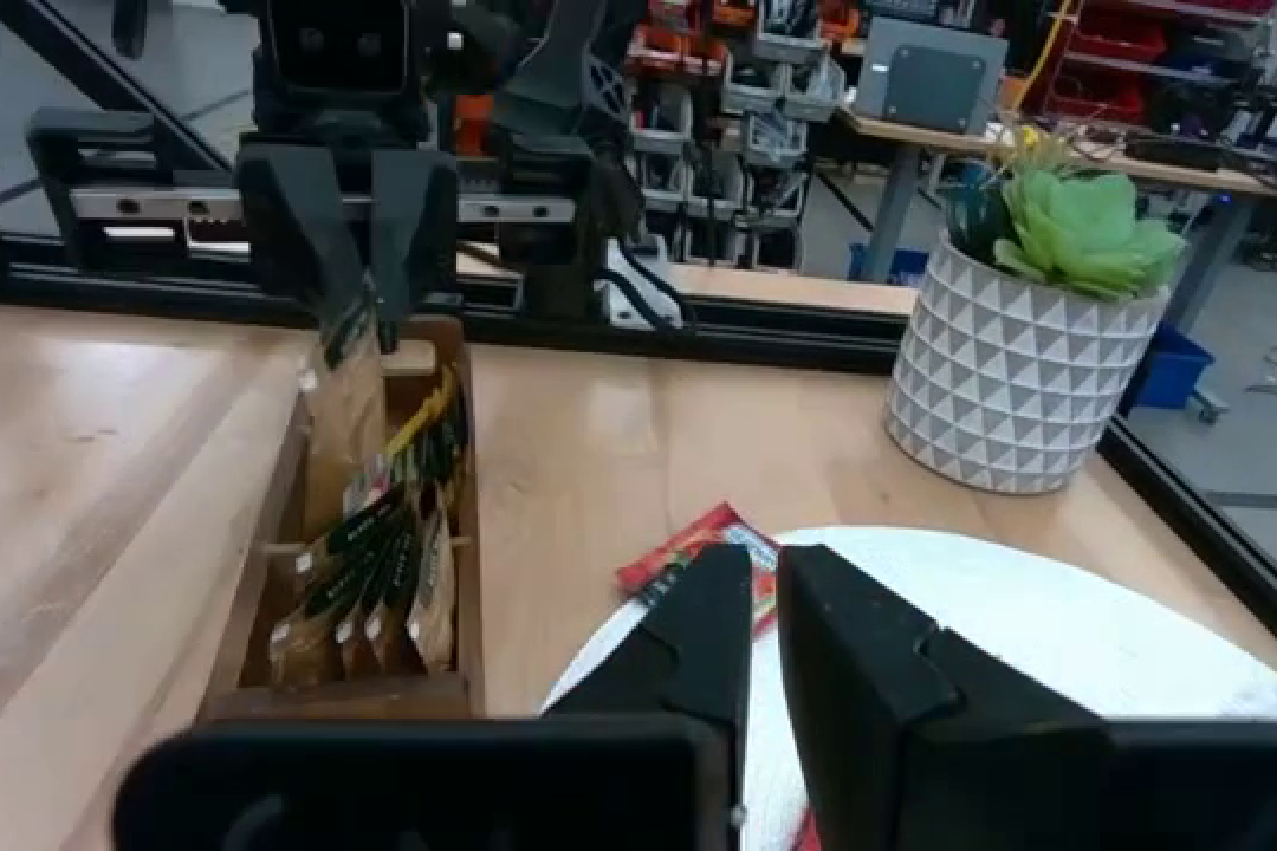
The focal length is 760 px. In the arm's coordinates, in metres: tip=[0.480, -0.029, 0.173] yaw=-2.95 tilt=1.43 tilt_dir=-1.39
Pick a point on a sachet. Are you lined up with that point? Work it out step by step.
Sachet: at (351, 388)
Where the gripper would land, going straight down: below the picture
Gap right in the picture ≈ -0.110 m
Gap up in the picture ≈ 0.122 m
Picture right, in the arm's axes = (cos(yaw), sin(yaw)) = (cos(-2.95), sin(-2.95)) = (-0.982, -0.190)
Picture up, in the arm's axes = (-sin(yaw), cos(yaw)) = (0.190, -0.982)
Move = gap right × picture right + gap up × picture up = -0.110 × (-0.982, -0.190) + 0.122 × (0.190, -0.982) = (0.131, -0.099) m
New position = tip + move = (0.480, -0.029) + (0.131, -0.099) = (0.611, -0.128) m
Length of the move = √(0.131² + (-0.099)²) = 0.164 m
Lined up (within 0.02 m)? 0.164 ≥ 0.02, so no
